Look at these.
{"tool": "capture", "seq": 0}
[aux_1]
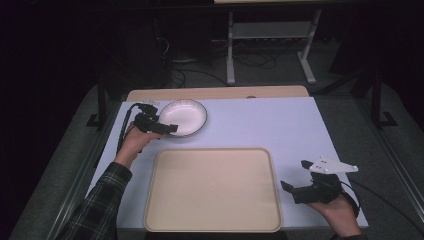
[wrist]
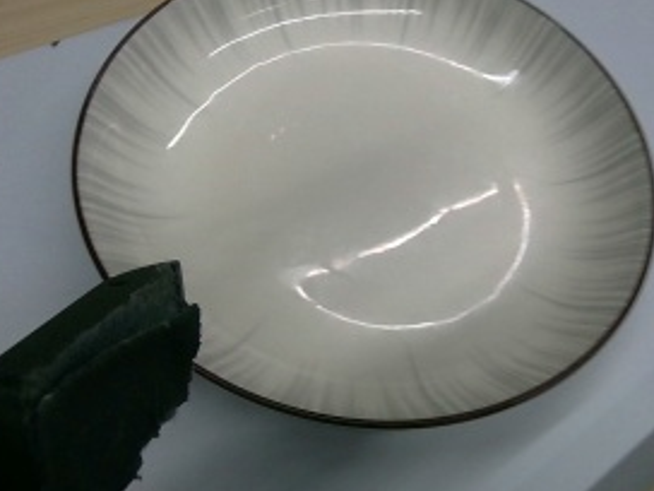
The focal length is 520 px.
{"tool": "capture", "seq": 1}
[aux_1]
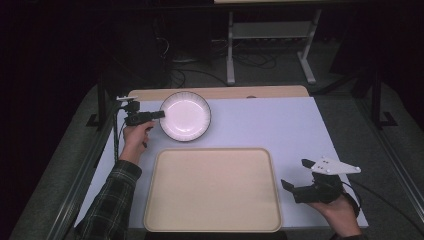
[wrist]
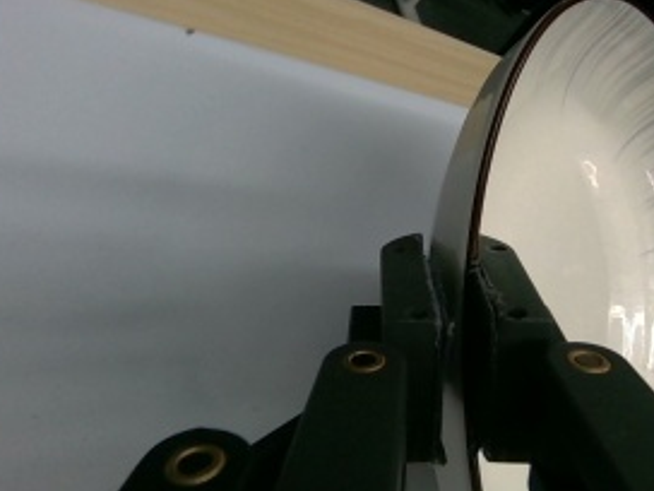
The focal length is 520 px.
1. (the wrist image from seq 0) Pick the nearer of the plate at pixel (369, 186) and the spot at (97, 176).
Pretty sure it's the spot at (97, 176).
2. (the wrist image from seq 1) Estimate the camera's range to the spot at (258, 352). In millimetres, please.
Depth: 166 mm.
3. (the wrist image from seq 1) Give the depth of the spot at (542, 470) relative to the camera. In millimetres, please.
It's roughly 69 mm from the lens.
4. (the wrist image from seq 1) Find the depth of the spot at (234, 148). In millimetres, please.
The depth is 199 mm.
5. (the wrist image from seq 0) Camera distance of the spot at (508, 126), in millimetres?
Approximately 203 mm.
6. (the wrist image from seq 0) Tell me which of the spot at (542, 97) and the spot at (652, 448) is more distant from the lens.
The spot at (542, 97) is deeper.
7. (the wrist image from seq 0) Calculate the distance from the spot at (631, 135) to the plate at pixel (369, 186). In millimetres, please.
Estimated: 95 mm.
